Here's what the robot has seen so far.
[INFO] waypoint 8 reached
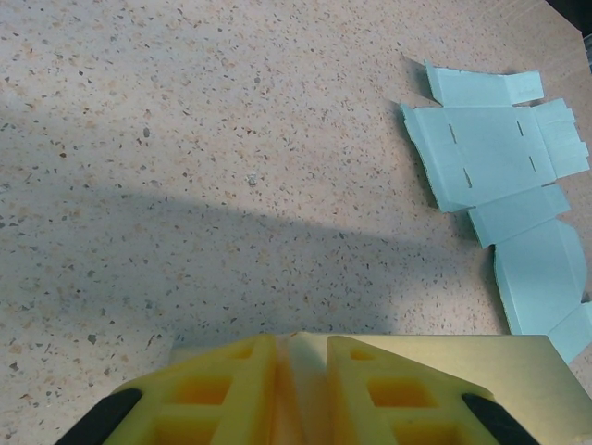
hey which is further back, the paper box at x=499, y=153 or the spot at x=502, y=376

The paper box at x=499, y=153

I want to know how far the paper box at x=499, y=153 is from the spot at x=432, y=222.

15.6 centimeters

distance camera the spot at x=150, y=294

17.5 centimeters

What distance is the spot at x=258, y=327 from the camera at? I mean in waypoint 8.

20.0 centimeters

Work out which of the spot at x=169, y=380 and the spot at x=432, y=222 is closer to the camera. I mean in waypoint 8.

The spot at x=169, y=380

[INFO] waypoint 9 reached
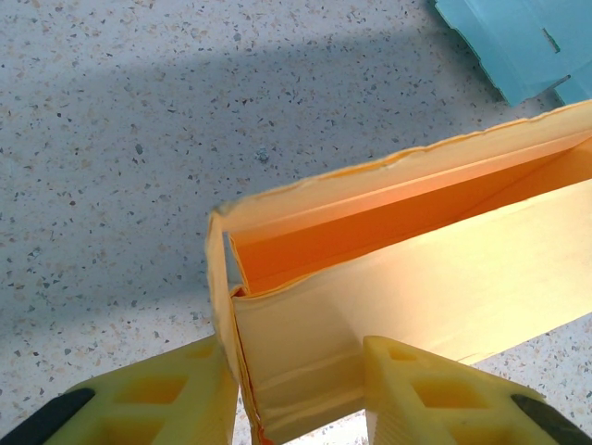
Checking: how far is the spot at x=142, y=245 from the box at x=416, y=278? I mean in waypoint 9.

13.6 centimeters

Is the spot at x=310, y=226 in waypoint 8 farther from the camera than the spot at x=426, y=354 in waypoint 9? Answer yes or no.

Yes

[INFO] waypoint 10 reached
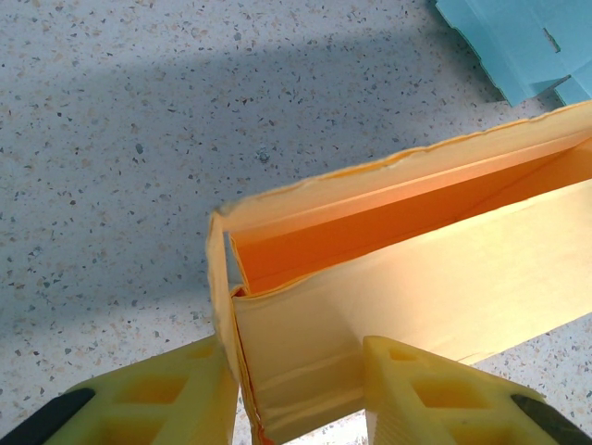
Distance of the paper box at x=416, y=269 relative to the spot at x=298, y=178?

11.3 centimeters

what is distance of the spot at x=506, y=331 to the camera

10.1 centimeters

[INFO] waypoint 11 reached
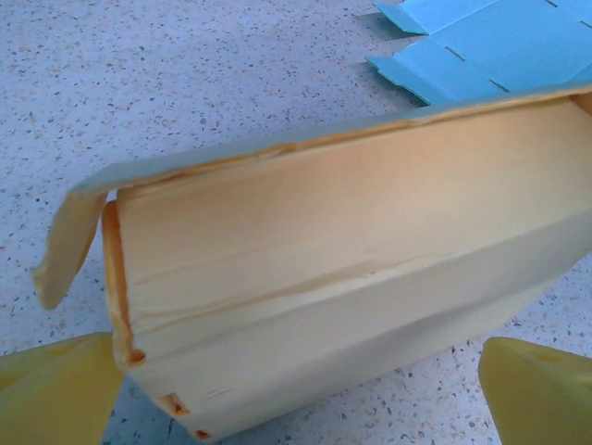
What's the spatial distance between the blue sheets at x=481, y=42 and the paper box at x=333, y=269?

31.2 centimeters

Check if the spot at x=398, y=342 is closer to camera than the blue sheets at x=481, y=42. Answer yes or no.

Yes

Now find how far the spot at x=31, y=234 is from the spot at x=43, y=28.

17.1 centimeters

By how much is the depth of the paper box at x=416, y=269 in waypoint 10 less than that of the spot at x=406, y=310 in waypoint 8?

16.4 centimeters

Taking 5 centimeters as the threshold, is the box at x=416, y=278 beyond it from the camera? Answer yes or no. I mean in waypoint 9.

Yes

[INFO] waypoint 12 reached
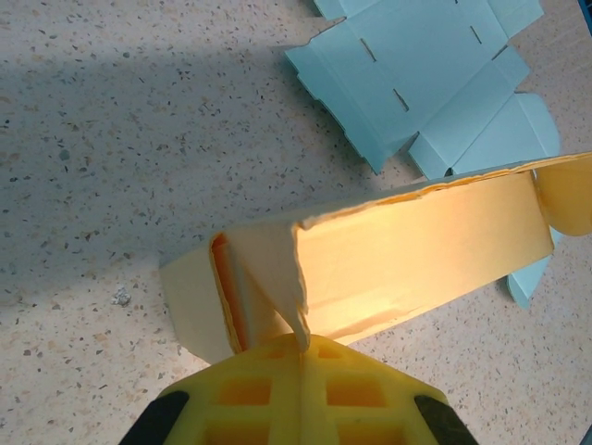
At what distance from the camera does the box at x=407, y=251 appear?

13.1 centimeters

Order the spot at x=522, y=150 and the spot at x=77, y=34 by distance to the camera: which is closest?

The spot at x=77, y=34

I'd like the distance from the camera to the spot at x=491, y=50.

35.3 centimeters

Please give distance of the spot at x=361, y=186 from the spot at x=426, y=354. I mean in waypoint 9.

4.3 centimeters

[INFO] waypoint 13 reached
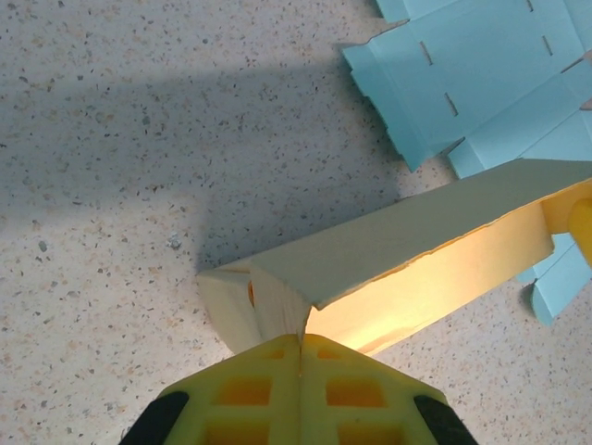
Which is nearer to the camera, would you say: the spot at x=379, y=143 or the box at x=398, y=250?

The box at x=398, y=250

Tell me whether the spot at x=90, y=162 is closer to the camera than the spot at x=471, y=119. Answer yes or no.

Yes

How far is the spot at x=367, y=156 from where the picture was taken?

25.7 centimeters

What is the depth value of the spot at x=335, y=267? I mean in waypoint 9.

9.4 centimeters

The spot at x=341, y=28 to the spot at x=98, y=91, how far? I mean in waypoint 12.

17.5 centimeters

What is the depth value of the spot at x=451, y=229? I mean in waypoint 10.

10.2 centimeters

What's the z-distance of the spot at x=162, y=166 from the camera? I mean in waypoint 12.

18.6 centimeters

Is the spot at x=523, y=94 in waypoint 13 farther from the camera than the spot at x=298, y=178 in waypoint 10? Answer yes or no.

Yes

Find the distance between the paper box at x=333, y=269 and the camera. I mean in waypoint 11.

7.3 centimeters

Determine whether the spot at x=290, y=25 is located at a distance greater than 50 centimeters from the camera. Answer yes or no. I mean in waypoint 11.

No

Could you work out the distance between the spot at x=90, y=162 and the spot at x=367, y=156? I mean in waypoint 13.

17.5 centimeters

